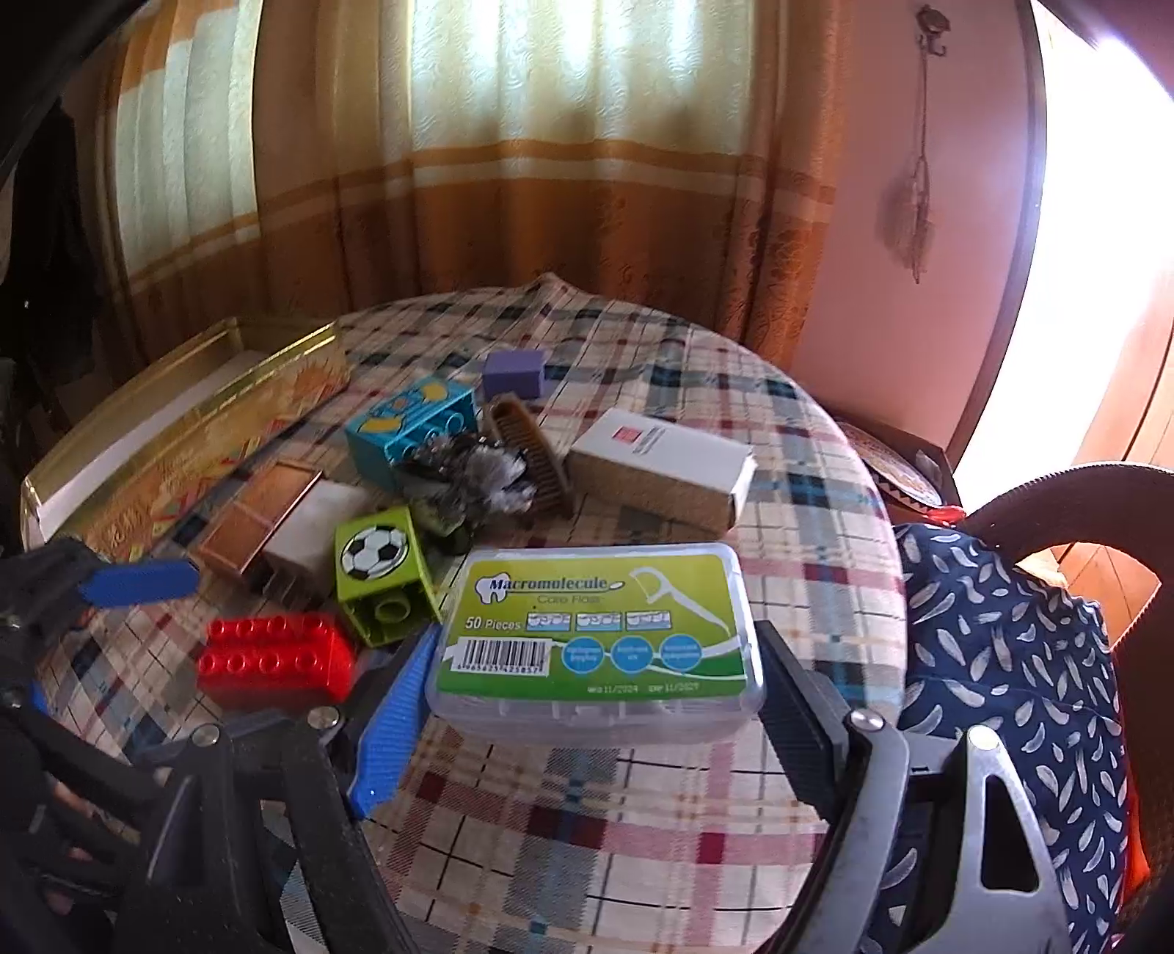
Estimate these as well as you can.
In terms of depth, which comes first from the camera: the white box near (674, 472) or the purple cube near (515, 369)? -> the white box
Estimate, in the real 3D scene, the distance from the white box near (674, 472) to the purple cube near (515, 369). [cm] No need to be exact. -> roughly 14 centimeters
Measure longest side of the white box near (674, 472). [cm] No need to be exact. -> roughly 8 centimeters
